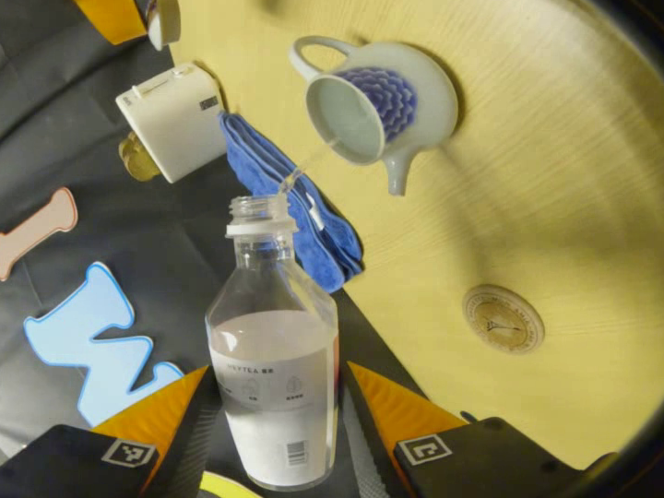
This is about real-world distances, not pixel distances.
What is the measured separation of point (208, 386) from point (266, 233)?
84 mm

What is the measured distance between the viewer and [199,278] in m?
0.49

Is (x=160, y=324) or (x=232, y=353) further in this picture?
(x=160, y=324)

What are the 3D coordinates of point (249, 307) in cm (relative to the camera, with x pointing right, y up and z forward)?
(-3.3, -2.7, 11.3)

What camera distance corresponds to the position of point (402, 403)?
0.10 metres

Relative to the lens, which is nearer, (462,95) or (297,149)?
(462,95)

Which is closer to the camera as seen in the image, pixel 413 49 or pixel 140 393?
pixel 413 49

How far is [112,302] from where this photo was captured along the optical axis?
0.42 m

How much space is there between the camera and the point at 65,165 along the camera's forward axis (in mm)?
372

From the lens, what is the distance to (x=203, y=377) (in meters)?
0.12

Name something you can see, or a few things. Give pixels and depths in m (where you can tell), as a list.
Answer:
- coaster (502, 318): 0.256 m
- clear water bottle (275, 351)
- open white-and-blue teapot (381, 98): 0.122 m
- lid (166, 21)

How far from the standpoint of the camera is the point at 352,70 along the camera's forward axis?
4.91 inches

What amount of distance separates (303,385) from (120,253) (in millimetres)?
487

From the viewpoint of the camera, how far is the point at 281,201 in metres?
0.12

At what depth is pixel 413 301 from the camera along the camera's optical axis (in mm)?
396

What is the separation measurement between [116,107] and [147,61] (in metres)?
0.15

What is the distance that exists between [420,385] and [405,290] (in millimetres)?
343

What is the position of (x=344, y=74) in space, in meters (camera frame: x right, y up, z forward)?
(0.011, 0.098, 0.123)
